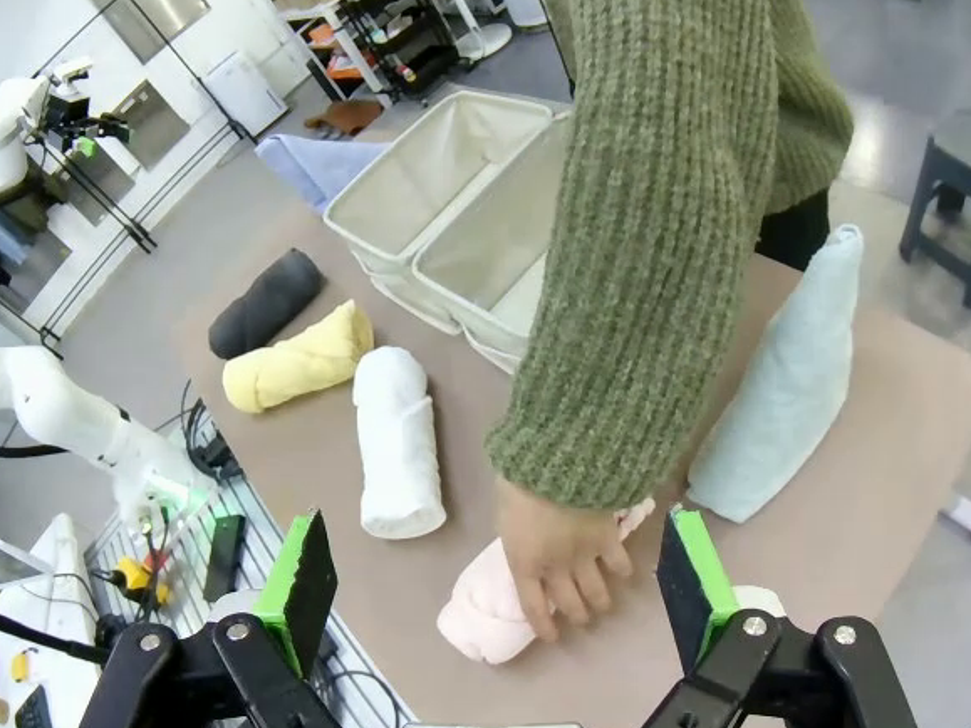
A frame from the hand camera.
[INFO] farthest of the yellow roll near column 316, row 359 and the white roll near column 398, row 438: The yellow roll.
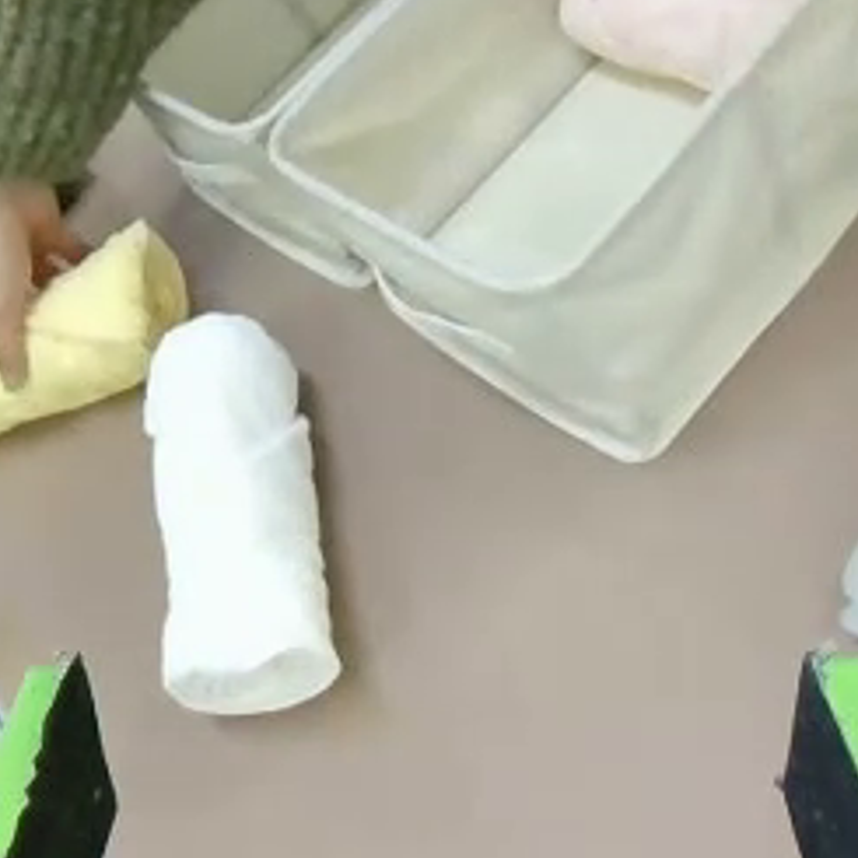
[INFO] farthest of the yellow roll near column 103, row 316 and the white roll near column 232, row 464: The yellow roll.
